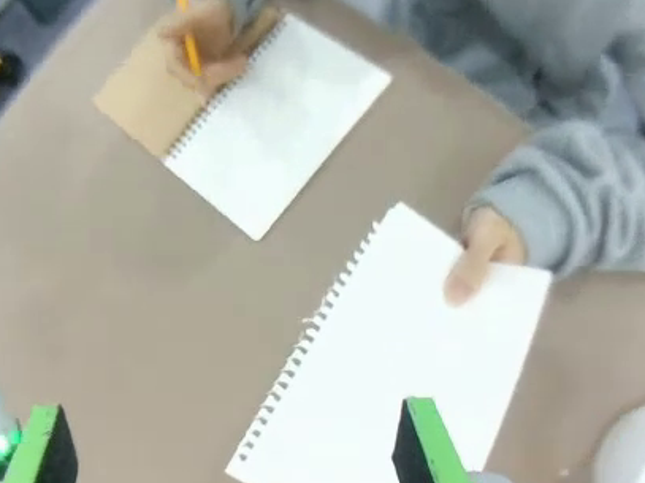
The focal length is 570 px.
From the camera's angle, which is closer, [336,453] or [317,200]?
[336,453]

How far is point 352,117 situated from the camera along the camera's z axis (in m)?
0.554

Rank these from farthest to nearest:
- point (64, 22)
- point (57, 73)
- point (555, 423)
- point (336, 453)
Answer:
point (64, 22)
point (57, 73)
point (555, 423)
point (336, 453)

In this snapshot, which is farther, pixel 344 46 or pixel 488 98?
pixel 344 46

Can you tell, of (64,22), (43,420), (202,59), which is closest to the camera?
(43,420)

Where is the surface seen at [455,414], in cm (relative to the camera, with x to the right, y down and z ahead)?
(8.6, 10.8, 35.0)

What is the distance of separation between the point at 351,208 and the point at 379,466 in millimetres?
265

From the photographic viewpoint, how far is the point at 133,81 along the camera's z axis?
624 mm

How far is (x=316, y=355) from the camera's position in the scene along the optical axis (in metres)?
0.349

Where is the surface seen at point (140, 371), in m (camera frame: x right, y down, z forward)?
(-0.185, 0.131, 0.557)

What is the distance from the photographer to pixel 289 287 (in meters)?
0.538

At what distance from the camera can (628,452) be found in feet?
1.210

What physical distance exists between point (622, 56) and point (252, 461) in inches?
16.98

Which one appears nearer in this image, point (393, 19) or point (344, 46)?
point (344, 46)

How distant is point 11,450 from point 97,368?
318 millimetres

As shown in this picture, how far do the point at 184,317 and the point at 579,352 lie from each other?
373 millimetres

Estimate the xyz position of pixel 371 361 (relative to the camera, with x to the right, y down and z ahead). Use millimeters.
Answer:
(31, 75, 355)

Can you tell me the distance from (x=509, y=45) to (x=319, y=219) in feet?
1.243

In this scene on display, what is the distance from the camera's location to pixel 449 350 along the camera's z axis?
0.367 m

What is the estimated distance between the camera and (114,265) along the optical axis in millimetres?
587

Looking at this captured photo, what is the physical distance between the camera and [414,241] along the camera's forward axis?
15.20 inches

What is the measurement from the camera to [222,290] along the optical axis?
55.3 cm
